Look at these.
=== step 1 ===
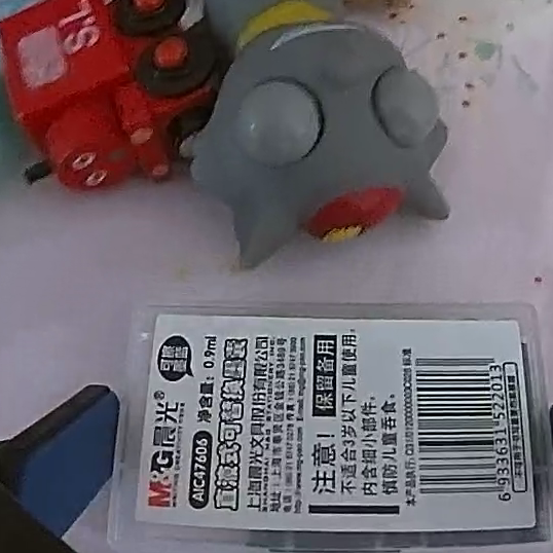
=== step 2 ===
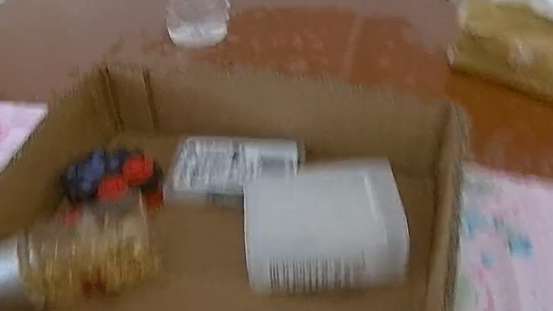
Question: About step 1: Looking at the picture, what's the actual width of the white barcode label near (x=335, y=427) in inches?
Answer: roughly 1.7 inches

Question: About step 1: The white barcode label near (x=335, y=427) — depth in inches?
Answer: Close to 5.9 inches.

